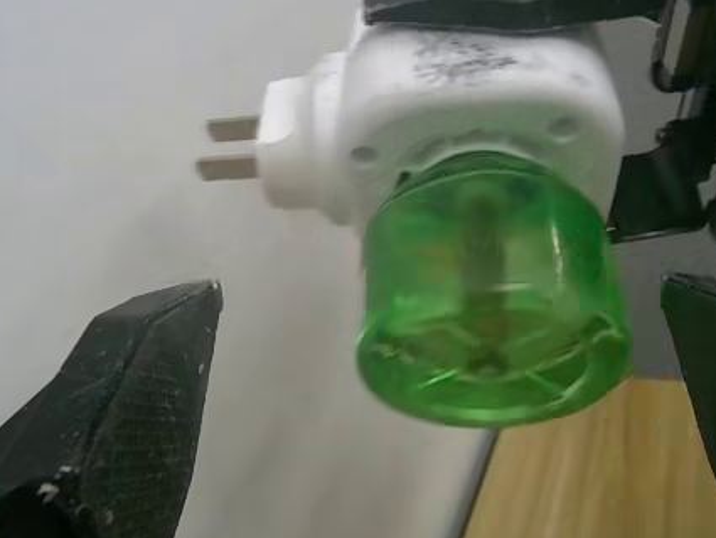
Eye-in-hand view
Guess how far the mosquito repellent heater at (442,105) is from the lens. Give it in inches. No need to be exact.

4 in

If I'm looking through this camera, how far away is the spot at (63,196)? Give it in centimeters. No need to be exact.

17 cm

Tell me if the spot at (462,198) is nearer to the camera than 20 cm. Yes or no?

yes

